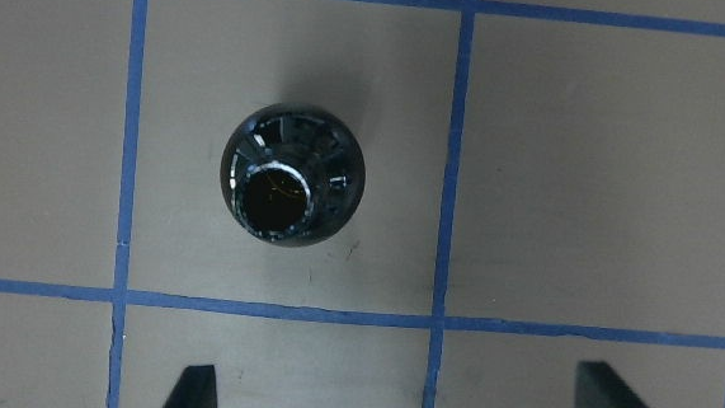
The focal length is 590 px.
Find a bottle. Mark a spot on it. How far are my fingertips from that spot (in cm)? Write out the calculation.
Where the fingertips would meet: pixel (391, 377), depth ≈ 16.0 cm
Bottle: pixel (293, 167), depth ≈ 21.5 cm
Ahead = object depth - fingertip depth = 21.5 - 16.0 = 5.5 cm
Right of the fingertips ≈ -3.2 cm
Down from the fingertips ≈ -5.7 cm
Total distance = sqrt(ahead^2 + right^2 + down^2) = sqrt(5.5^2 + (-3.2)^2 + (-5.7)^2) = 8.5 cm
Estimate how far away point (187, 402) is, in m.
0.126
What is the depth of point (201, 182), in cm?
44.1
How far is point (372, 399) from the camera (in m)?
0.458
